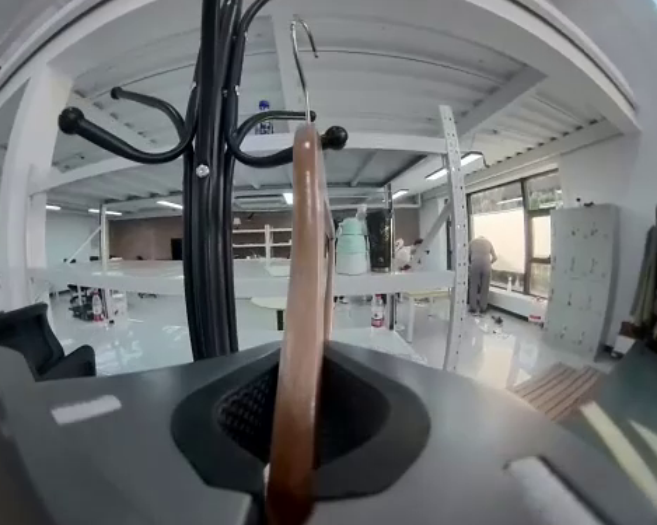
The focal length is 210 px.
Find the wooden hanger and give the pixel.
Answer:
(297, 307)

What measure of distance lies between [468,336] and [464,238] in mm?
3047

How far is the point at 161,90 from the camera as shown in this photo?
1.125 meters

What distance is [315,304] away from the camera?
0.291ft

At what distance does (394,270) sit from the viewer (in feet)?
2.099

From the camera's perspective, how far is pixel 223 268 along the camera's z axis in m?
0.189

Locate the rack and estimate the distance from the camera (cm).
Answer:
(209,165), 16.1 cm

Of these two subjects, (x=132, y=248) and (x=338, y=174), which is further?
(x=132, y=248)

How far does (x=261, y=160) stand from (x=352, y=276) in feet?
1.543

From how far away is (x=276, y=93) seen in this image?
1471 mm

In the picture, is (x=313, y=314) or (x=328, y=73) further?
(x=328, y=73)

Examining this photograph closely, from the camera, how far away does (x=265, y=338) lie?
1122 mm

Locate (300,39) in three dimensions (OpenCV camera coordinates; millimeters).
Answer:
(-160, -1419, 922)

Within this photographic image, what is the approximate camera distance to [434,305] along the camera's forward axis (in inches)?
168.65

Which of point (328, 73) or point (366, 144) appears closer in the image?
point (366, 144)

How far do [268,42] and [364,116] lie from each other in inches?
50.97

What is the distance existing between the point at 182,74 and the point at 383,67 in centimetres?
157.0

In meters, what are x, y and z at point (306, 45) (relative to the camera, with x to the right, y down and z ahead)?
(-0.128, -1.427, 0.976)

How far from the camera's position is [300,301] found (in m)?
0.088
